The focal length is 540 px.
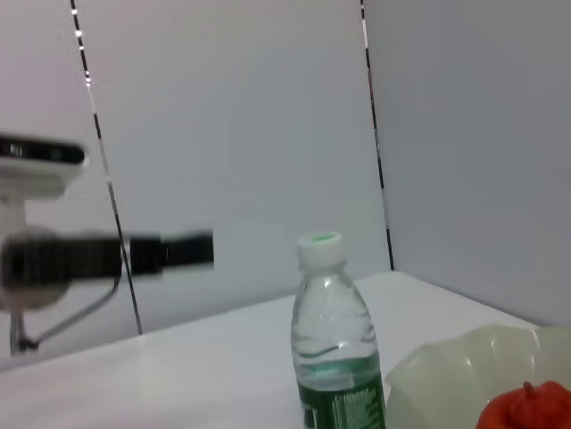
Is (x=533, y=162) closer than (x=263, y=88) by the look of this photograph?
Yes

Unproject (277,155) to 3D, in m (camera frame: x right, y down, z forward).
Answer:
(-0.020, -0.090, 0.797)

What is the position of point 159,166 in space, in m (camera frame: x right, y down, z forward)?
(-0.184, -0.068, 0.753)

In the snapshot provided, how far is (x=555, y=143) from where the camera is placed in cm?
53.0

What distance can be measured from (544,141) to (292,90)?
0.37m

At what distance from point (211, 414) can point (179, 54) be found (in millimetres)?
473

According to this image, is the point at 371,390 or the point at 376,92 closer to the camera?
the point at 371,390

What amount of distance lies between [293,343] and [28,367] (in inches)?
18.98

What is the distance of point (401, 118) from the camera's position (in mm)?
763

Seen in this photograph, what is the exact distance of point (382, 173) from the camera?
2.763ft

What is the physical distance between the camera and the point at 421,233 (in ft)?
2.54

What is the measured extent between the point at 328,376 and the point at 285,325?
35.2 cm

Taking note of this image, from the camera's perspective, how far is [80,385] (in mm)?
620

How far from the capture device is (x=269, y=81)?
2.556 feet

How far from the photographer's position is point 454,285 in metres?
0.73

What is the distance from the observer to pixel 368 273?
0.86m

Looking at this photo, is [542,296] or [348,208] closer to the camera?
[542,296]

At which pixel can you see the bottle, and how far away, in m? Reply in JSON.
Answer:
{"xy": [335, 358], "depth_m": 0.354}
